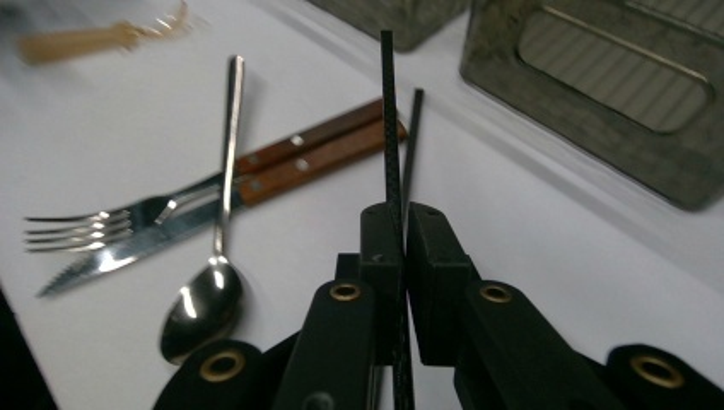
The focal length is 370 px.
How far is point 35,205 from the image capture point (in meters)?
0.21

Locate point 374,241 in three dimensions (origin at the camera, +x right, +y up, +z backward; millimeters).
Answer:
(3, -8, -82)

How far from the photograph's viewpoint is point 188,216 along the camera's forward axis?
0.20 meters

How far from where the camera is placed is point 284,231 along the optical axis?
19.2cm

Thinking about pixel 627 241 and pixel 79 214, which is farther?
pixel 79 214

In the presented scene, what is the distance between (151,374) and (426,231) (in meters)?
0.15

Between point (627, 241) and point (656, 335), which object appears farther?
point (627, 241)

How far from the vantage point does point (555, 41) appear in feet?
0.80

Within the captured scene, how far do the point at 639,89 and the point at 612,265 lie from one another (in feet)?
0.38

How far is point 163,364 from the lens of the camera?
163 millimetres

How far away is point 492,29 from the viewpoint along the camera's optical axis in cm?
19.6

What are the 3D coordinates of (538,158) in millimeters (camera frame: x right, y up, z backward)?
(98, 26, -204)

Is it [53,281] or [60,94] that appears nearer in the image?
[53,281]

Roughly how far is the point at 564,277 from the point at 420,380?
8.1 cm

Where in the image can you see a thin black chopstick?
(390, 120)

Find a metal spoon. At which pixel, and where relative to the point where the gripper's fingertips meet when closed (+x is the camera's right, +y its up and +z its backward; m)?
(209, 296), offset (-0.076, -0.034, -0.051)

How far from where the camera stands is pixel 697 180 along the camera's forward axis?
0.17 meters

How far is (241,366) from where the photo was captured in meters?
0.06

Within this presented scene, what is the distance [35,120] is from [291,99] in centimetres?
17.9
